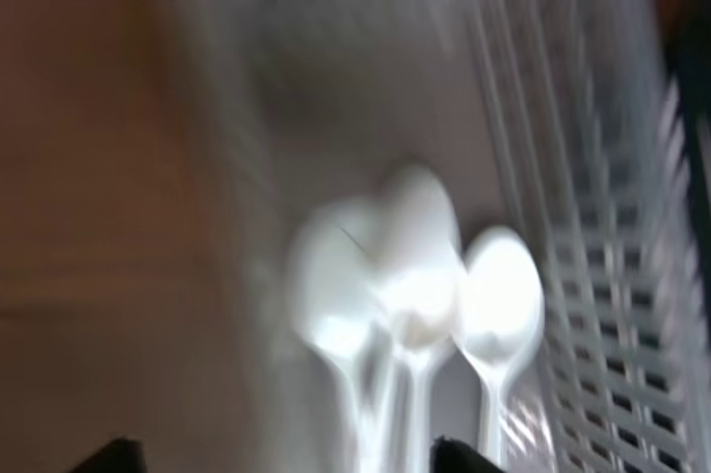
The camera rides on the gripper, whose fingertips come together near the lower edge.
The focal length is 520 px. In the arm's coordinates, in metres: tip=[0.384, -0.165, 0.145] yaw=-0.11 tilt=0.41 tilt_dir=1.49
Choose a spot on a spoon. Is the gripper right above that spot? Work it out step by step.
Spoon: at (501, 323)
Going straight down, the gripper lands at: (282, 339)
Offset right in the picture ≈ 0.106 m
Offset up in the picture ≈ 0.010 m
Picture right, in the arm's axes = (cos(yaw), sin(yaw)) = (cos(-0.11), sin(-0.11)) = (0.994, -0.110)
Picture up, in the arm's axes = (-sin(yaw), cos(yaw)) = (0.110, 0.994)
Move = offset right × picture right + offset up × picture up = 0.106 × (0.994, -0.110) + 0.010 × (0.110, 0.994) = (0.106, -0.002) m
New position = tip + move = (0.384, -0.165) + (0.106, -0.002) = (0.490, -0.167) m
Distance to move = √(0.106² + (-0.002)²) = 0.106 m
Lined up (within 0.02 m)? 0.106 ≥ 0.02, so no
